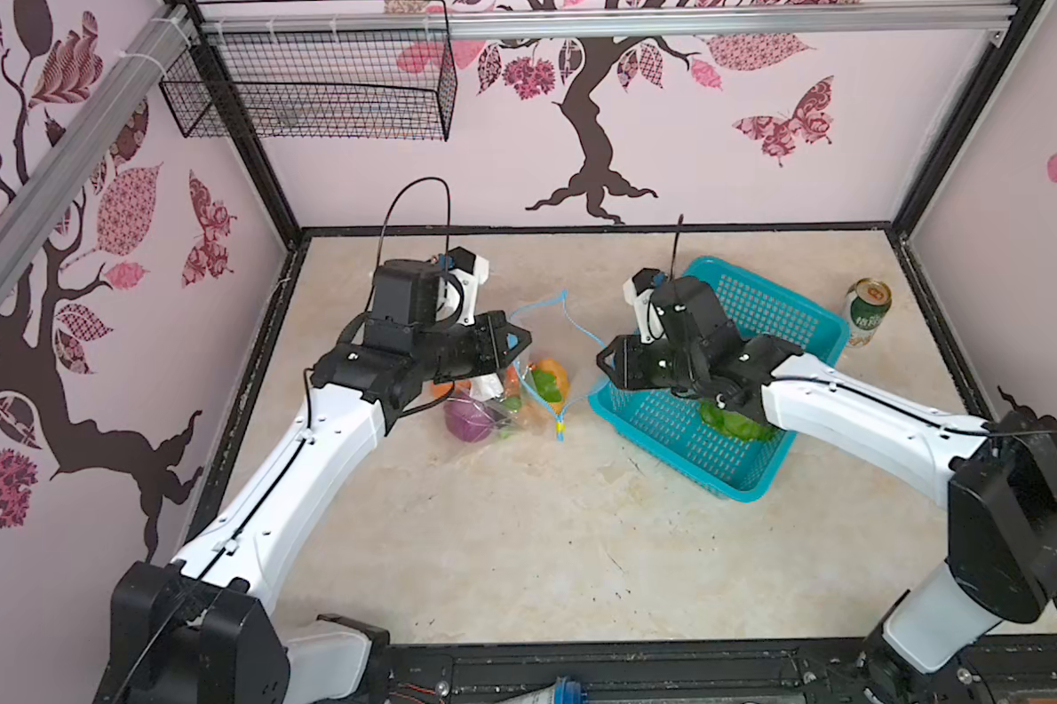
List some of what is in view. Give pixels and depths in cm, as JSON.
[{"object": "green drink can", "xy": [867, 302], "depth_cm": 98.5}]
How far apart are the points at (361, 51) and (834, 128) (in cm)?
79.3
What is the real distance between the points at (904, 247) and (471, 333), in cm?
95.1
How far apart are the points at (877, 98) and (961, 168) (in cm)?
20.4
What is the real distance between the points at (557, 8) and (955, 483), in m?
0.796
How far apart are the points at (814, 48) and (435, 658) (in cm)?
101.9
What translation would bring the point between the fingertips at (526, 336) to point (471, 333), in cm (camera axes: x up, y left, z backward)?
1.1, 5.4, 9.7
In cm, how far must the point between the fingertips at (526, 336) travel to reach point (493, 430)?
21.1
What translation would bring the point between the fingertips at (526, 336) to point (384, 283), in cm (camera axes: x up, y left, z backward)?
6.5, 12.1, 19.3
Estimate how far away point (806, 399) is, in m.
0.574
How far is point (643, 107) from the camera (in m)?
1.089
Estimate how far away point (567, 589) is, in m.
0.834
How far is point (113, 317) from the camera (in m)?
0.792
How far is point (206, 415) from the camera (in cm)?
100.0
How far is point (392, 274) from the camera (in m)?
0.610
